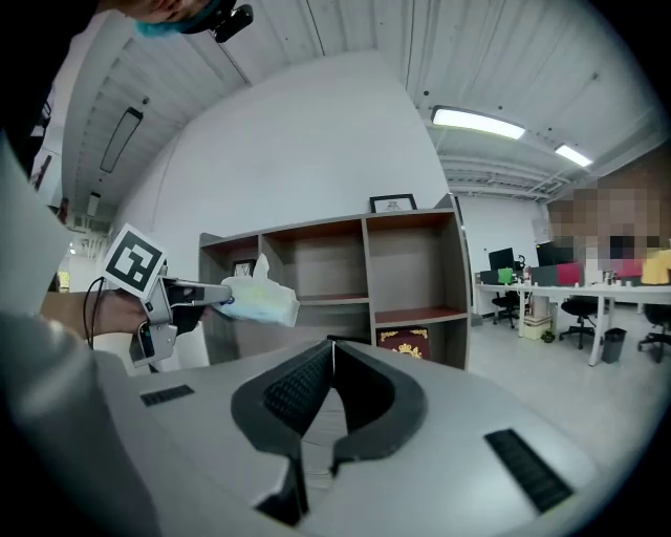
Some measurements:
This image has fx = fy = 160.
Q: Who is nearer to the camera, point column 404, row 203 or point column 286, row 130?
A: point column 404, row 203
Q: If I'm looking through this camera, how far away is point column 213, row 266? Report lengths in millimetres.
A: 563 millimeters
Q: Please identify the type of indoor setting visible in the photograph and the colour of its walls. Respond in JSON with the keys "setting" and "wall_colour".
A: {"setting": "office", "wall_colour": "white"}
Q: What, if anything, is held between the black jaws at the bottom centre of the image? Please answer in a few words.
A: Nothing; the jaws are empty.
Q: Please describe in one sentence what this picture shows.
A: A wide-angle view from a gripper with black jaws shows a grey shelving unit against a white wall, a second gripper device at left holding a pack of tissues, and desks with chairs and monitors at right.
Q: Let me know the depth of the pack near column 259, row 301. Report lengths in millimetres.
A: 251 millimeters
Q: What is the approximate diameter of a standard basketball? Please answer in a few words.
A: Approximately 24 centimetres.
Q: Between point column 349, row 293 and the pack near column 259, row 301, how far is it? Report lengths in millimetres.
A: 322 millimeters
